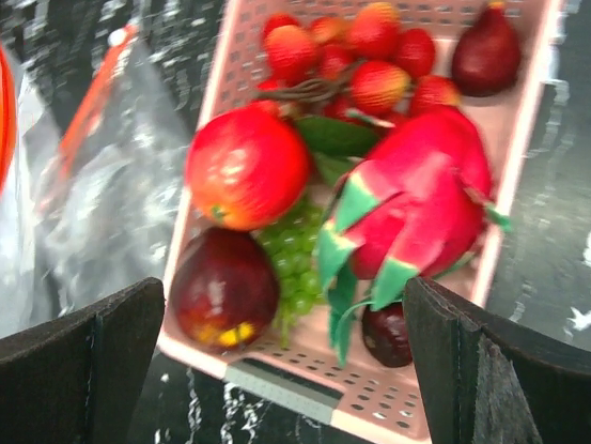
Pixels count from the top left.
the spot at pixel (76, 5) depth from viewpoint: 48cm
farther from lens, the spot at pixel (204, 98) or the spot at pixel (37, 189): the spot at pixel (37, 189)
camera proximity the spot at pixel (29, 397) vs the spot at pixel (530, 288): the spot at pixel (29, 397)
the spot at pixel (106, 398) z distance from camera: 10cm
